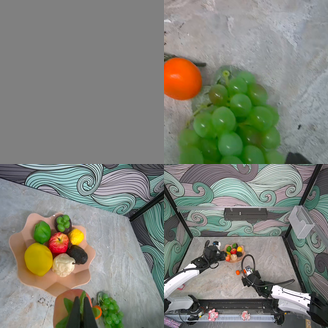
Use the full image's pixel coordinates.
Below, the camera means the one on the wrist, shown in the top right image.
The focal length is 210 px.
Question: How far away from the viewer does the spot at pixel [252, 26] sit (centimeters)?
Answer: The camera is 27.8 centimeters from the spot at pixel [252, 26].

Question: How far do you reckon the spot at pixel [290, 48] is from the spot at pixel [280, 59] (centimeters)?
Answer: approx 2.0 centimeters

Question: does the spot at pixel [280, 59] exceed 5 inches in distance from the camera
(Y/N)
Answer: Y

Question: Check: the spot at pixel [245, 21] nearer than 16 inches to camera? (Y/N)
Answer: Y

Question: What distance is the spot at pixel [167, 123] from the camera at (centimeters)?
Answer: Approximately 20.6 centimeters.

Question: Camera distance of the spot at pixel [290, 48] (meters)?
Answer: That's 0.284 meters.

